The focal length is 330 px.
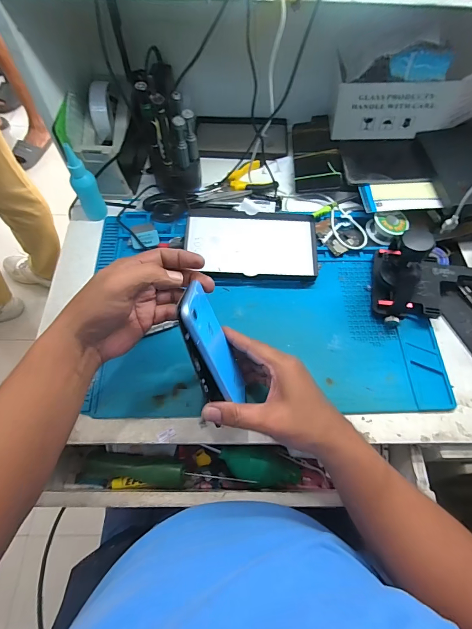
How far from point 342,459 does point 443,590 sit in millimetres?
131

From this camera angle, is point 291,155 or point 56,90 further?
point 291,155

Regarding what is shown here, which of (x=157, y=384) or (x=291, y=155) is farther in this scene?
(x=291, y=155)

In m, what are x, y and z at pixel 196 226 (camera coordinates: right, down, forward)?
(-0.061, -0.137, 0.518)

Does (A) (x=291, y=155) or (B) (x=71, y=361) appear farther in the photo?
(A) (x=291, y=155)

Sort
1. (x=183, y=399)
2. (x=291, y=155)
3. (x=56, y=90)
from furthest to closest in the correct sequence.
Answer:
(x=291, y=155) > (x=56, y=90) > (x=183, y=399)

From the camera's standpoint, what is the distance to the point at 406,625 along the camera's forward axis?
21.7 centimetres

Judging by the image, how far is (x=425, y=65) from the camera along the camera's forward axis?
18.61 inches

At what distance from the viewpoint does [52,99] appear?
0.46 metres

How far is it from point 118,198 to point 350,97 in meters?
0.40

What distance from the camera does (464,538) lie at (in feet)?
1.04

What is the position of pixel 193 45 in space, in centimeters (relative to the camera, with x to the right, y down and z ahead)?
(-7.1, -45.0, 55.7)

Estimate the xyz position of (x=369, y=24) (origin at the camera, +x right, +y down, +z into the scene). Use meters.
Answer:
(0.200, -0.435, 0.499)

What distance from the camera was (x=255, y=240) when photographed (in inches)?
20.53

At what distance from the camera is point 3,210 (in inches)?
36.32

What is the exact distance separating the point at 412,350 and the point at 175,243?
37.1 cm

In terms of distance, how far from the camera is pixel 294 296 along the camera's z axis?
1.596ft

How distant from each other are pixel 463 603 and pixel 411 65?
63.5 centimetres

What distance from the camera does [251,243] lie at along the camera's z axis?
52.0 centimetres

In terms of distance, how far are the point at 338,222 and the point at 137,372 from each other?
1.250 ft

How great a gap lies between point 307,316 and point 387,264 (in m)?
0.12

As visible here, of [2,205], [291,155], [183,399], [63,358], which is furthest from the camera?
[2,205]

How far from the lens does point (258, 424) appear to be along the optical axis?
12.42 inches
